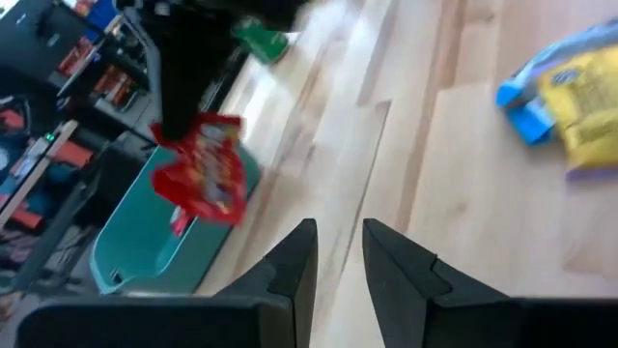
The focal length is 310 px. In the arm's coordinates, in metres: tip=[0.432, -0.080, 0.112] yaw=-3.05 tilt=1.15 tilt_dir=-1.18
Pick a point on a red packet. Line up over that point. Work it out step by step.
Red packet: pixel (200, 183)
Where the gripper would land: (439, 317)
Offset right in the image ≈ -0.104 m
Offset up in the image ≈ 0.073 m
Image right, in the arm's axes = (cos(yaw), sin(yaw)) = (cos(-3.05), sin(-3.05)) = (-0.996, -0.091)
Image up, in the arm's axes = (-sin(yaw), cos(yaw)) = (0.091, -0.996)
Move = offset right × image right + offset up × image up = -0.104 × (-0.996, -0.091) + 0.073 × (0.091, -0.996) = (0.110, -0.063) m
Goal = tip + move = (0.432, -0.080) + (0.110, -0.063) = (0.542, -0.143) m
Distance to move = √(0.110² + (-0.063)²) = 0.127 m
Lined up before the move (within 0.02 m)? 0.127 ≥ 0.02, so no
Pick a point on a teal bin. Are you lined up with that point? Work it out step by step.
Teal bin: pixel (147, 261)
Where the gripper would land: (439, 317)
Offset right in the image ≈ -0.340 m
Offset up in the image ≈ 0.121 m
Image right, in the arm's axes = (cos(yaw), sin(yaw)) = (cos(-3.05), sin(-3.05)) = (-0.996, -0.091)
Image up, in the arm's axes = (-sin(yaw), cos(yaw)) = (0.091, -0.996)
Move = offset right × image right + offset up × image up = -0.340 × (-0.996, -0.091) + 0.121 × (0.091, -0.996) = (0.350, -0.090) m
Goal = tip + move = (0.432, -0.080) + (0.350, -0.090) = (0.782, -0.170) m
Distance to move = √(0.350² + (-0.090)²) = 0.361 m
Lined up (within 0.02 m)? 0.361 ≥ 0.02, so no
